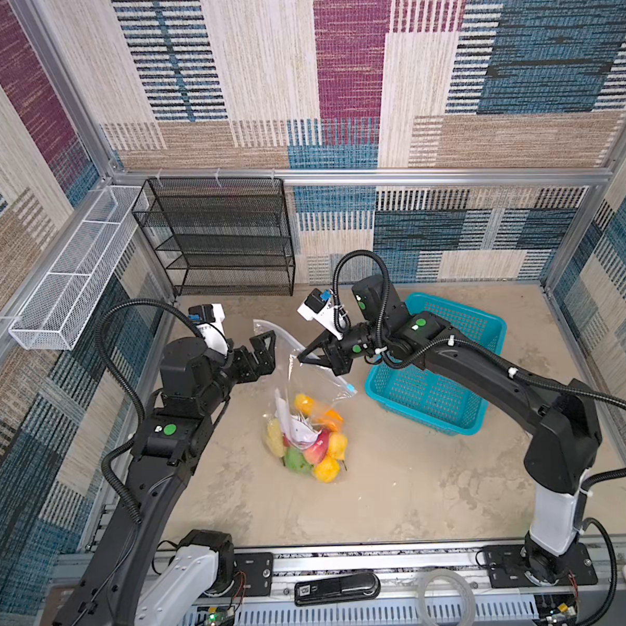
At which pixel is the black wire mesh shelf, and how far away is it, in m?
(202, 230), 1.103 m
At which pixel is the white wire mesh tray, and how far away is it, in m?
(58, 309), 0.724 m
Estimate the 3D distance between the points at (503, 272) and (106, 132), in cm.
111.9
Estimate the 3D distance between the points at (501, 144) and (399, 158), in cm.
23.7
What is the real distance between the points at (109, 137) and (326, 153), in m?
0.489
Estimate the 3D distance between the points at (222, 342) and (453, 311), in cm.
60.8
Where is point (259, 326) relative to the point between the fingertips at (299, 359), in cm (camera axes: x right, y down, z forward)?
-8.8, -6.2, 5.0
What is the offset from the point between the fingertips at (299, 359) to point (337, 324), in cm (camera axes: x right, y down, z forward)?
7.3, -6.6, -7.2
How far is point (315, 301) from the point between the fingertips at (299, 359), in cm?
13.7
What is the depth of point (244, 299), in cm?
120.5
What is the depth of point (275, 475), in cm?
87.1
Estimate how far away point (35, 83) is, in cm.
73.3
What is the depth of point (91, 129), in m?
0.849
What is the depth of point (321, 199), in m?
1.036
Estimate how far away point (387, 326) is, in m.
0.633
